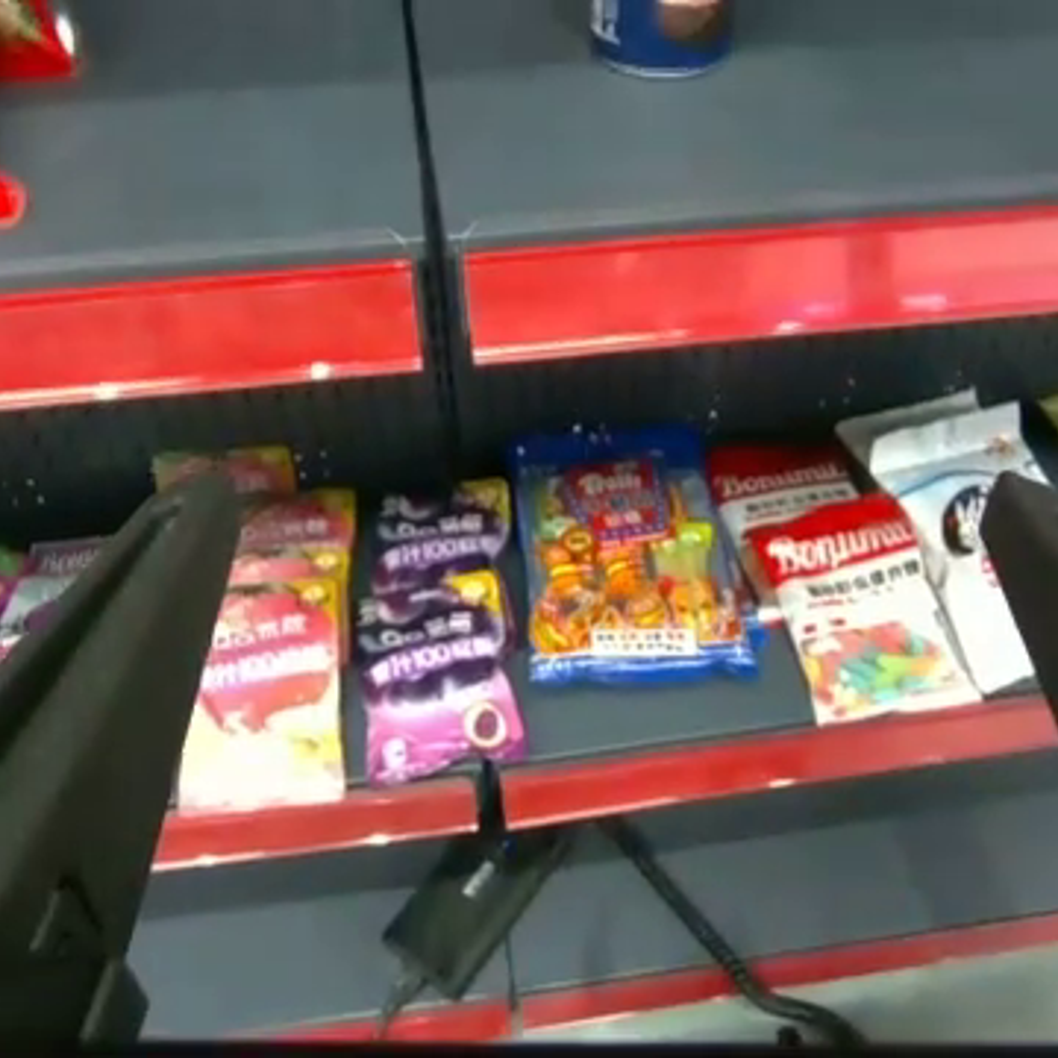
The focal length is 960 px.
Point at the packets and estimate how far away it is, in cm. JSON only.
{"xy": [618, 559], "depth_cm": 72.0}
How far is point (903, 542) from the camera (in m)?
0.71
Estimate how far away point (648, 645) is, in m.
0.68
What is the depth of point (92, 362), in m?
0.34
